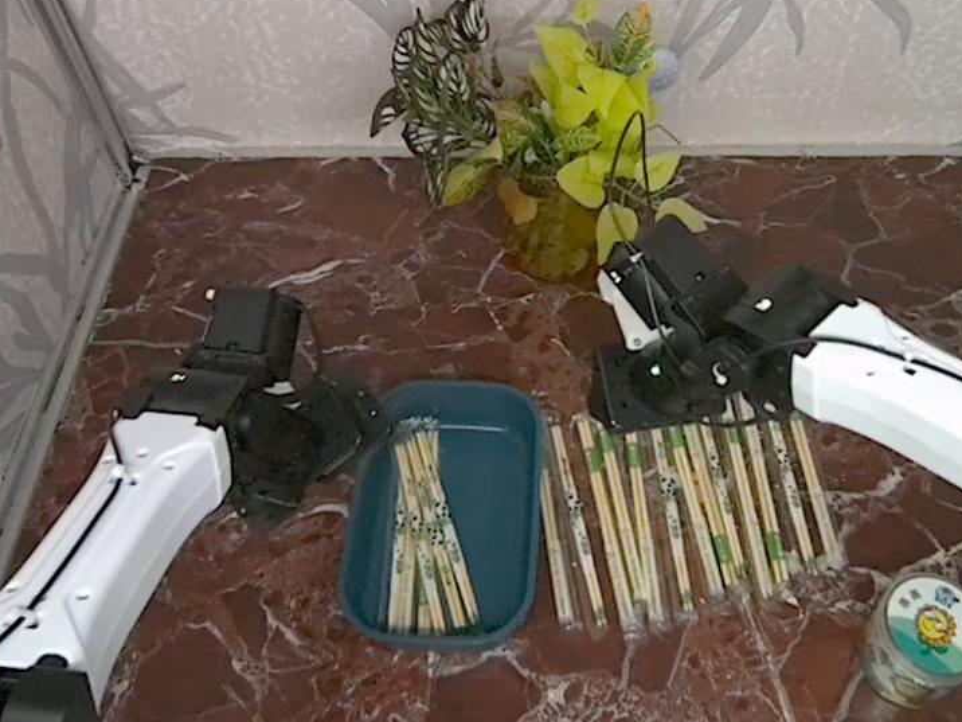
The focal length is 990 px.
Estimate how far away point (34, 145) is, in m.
1.085
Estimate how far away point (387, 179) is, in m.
1.211
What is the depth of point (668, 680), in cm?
83.9
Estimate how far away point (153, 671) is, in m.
0.844
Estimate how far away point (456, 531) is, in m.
0.910
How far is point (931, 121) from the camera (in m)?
1.245
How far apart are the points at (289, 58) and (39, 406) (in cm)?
47.2
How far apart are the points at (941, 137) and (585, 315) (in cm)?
54.2
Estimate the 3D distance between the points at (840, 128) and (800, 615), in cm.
62.1
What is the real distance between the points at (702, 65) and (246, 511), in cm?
71.6
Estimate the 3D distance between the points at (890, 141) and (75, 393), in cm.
100.0
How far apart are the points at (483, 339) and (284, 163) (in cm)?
38.8
